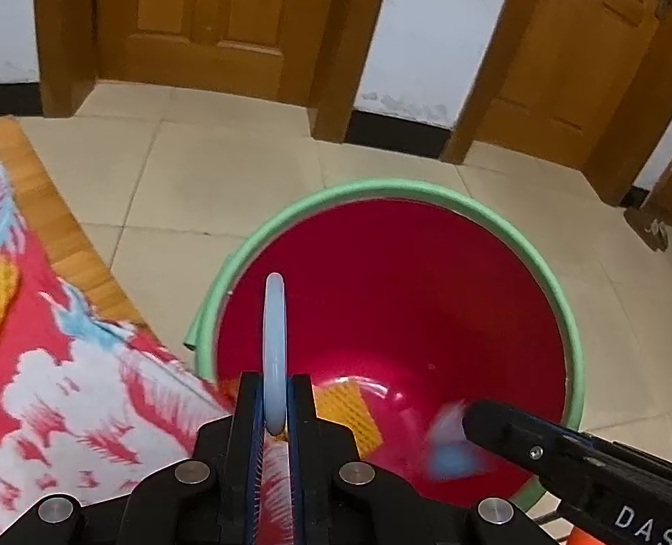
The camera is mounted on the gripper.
1. How long would a straight line from the surface at [317, 535] to the surface at [263, 166] be?
1.21 m
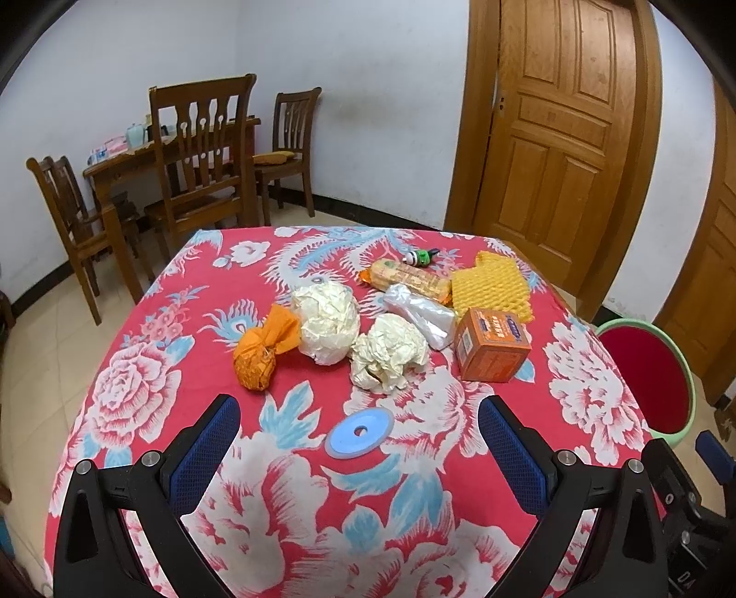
2. How long would a straight line from the surface at [426, 322] to the surface at [390, 361] be?
0.07 m
